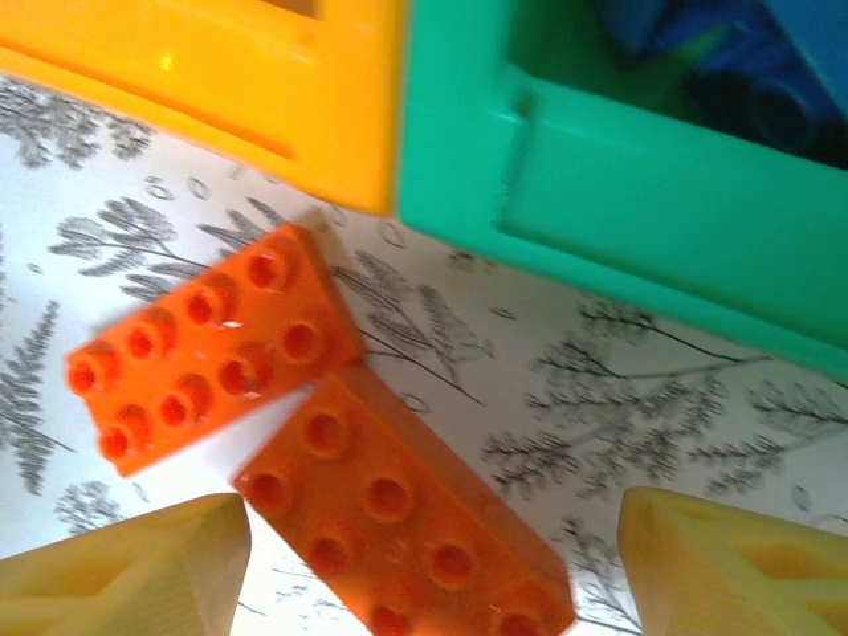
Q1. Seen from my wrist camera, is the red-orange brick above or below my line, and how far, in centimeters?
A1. Up by 1.7 centimeters.

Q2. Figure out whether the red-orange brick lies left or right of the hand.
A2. Left.

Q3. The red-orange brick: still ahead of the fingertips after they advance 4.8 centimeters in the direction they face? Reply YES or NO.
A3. NO.

